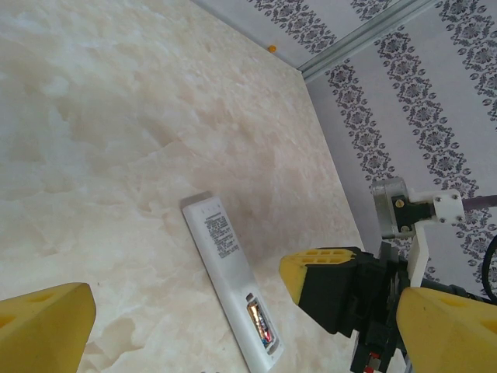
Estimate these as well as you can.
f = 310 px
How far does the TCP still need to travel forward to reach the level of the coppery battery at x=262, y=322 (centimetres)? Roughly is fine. 15 cm
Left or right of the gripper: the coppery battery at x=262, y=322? right
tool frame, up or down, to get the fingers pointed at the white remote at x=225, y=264 down
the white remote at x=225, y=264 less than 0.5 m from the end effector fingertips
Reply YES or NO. YES
